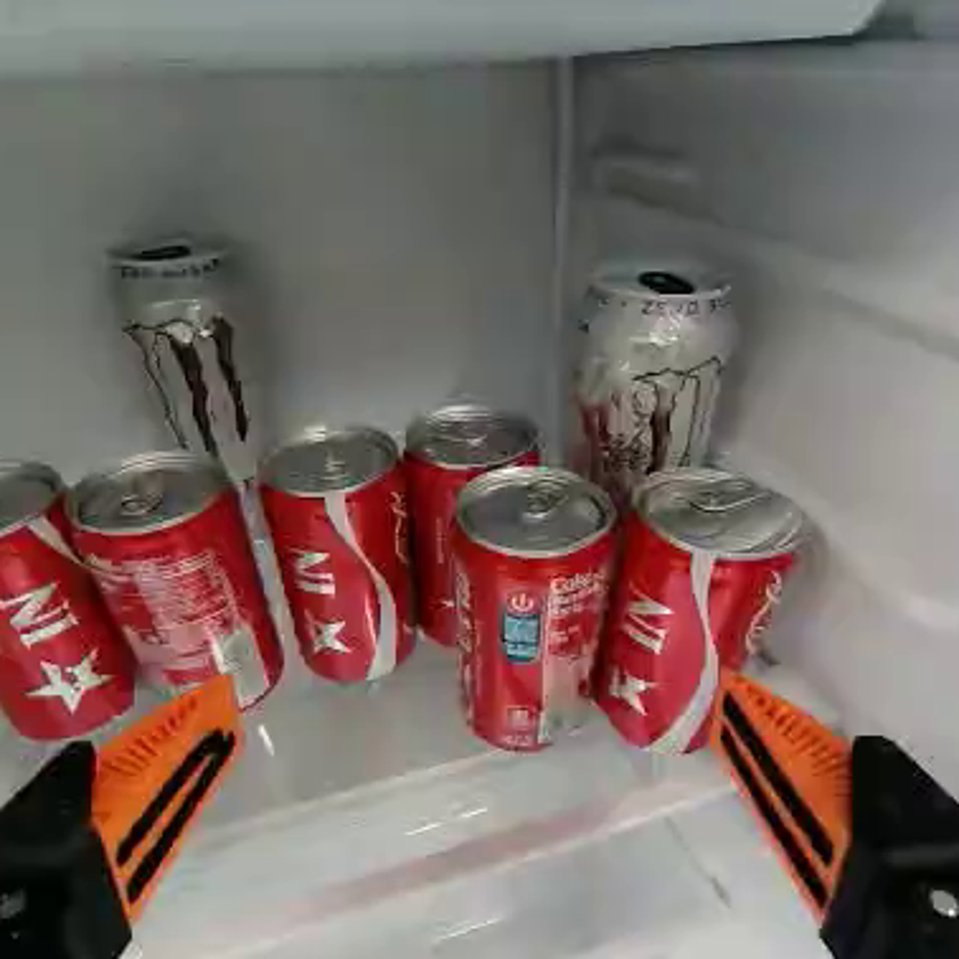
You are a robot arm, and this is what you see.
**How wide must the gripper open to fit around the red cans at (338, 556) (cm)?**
The red cans at (338, 556): about 5.1 cm.

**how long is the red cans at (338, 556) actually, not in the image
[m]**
My estimate is 0.110 m.

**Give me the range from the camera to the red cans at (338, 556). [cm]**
Around 23.2 cm.

